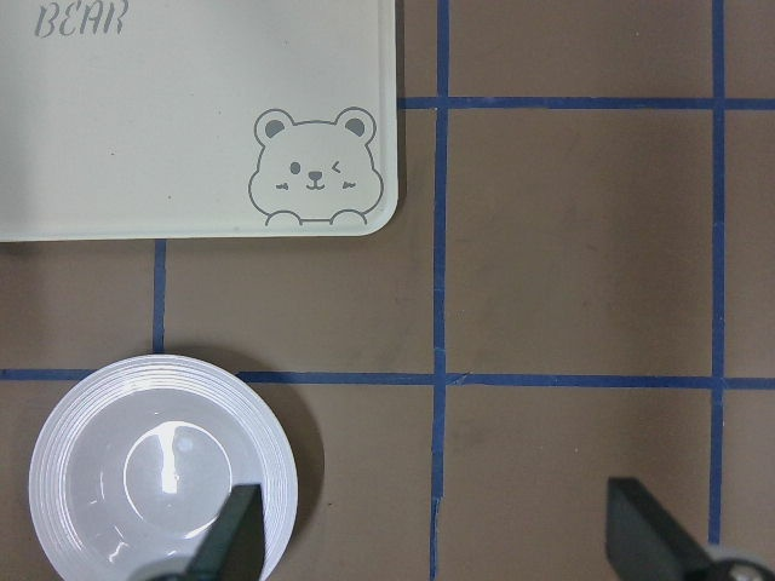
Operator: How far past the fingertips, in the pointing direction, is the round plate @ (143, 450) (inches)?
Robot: The round plate @ (143, 450) is 12 in ahead.
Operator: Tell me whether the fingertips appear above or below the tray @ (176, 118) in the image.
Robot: In the image, the fingertips are below the tray @ (176, 118).
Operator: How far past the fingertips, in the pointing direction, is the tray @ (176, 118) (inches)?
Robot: The tray @ (176, 118) is 14 in ahead.
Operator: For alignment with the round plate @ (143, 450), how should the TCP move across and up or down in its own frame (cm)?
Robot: Shift 23 cm to the left and 12 cm down.
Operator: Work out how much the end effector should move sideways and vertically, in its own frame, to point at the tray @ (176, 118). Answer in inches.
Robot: The alignment correction needed for the tray @ (176, 118) in gripper coordinates is 8 in to the left and 7 in up.
